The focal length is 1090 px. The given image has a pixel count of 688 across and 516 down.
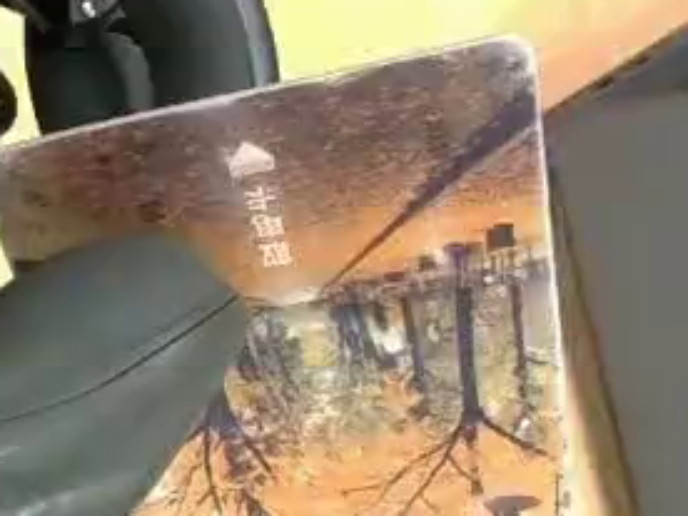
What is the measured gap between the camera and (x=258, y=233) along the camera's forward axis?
0.132 meters

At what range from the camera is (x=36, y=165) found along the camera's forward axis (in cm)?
12.3

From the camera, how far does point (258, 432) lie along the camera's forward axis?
14.8cm

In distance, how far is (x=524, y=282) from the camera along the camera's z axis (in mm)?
141

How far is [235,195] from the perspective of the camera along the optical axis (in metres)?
0.128

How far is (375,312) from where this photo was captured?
0.140 metres

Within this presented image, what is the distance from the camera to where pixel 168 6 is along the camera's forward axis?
0.134 metres

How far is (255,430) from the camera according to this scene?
0.485ft
